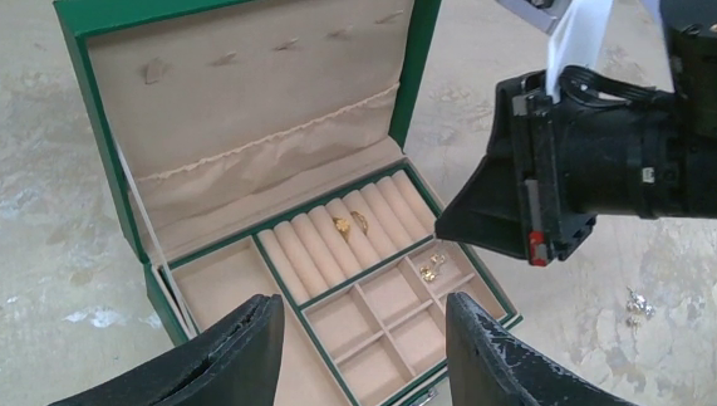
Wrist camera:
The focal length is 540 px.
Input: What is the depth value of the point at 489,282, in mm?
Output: Looks like 428mm.
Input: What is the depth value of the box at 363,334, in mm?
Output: Looks like 391mm.
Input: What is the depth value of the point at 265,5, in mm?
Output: Looks like 300mm.
